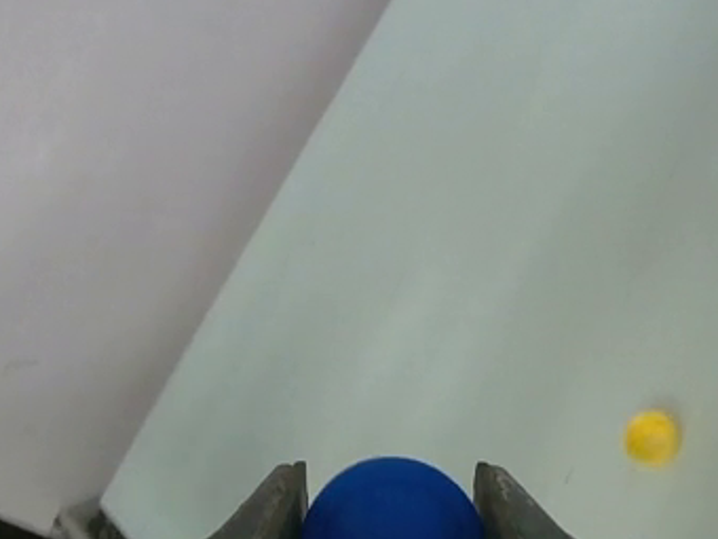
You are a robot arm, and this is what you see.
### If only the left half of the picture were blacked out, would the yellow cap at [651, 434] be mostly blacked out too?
no

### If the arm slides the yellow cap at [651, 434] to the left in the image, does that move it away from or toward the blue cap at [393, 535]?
toward

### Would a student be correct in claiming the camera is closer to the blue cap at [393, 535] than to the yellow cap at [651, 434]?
yes

